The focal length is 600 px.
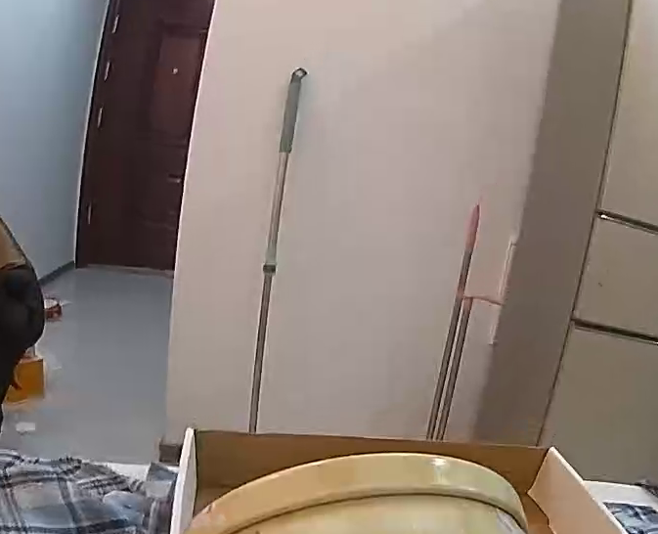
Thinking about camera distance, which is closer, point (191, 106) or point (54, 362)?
point (54, 362)

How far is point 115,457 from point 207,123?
1.02 metres

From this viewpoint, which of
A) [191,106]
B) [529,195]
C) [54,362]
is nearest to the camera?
[529,195]

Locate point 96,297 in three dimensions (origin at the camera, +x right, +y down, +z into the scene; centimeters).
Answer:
(-141.3, 13.1, 348.6)

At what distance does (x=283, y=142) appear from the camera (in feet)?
5.27

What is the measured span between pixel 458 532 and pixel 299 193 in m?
1.58

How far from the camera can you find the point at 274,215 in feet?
5.39

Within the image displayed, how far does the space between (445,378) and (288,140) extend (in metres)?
0.75

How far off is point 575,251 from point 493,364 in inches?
21.34

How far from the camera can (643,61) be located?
3.735 ft

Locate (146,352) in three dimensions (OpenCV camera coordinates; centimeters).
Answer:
(-83.8, 36.3, 265.1)

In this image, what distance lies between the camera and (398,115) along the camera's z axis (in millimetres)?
1623

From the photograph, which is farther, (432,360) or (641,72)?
(432,360)

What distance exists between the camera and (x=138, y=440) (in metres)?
1.84

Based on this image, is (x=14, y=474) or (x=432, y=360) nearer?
(x=14, y=474)

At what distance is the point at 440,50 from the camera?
1597 millimetres

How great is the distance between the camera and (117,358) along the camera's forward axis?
8.333 ft

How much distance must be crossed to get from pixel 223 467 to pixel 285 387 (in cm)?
139.9

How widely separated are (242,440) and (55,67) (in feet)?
12.16

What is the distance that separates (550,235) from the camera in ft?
4.73

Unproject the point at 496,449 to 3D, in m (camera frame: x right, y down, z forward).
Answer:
(0.109, 0.115, 0.365)

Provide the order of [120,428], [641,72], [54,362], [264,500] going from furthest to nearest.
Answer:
[54,362], [120,428], [641,72], [264,500]

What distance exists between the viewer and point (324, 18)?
5.155 feet
